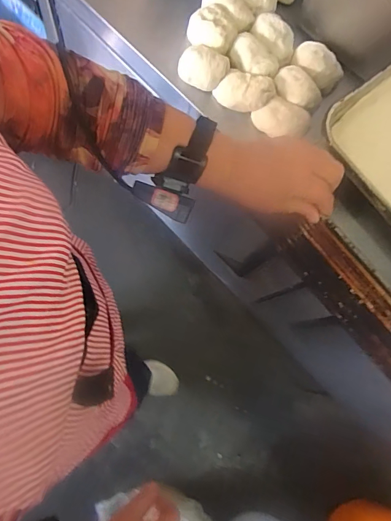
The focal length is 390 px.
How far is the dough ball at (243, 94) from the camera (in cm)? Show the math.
Edges: (216, 86), (272, 98)
Actual size: about 8.7 cm
Size in the image = sqrt((272 - 216)^2 + (98 - 86)^2) = 57 px
Depth = focal length * actual size / size in the image = 390 * 8.7 / 57 = 59.5 cm
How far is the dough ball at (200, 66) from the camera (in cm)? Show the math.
Edges: (180, 56), (223, 78)
Actual size: about 7.5 cm
Size in the image = sqrt((223 - 180)^2 + (78 - 56)^2) = 48 px
Depth = focal length * actual size / size in the image = 390 * 7.5 / 48 = 60.9 cm
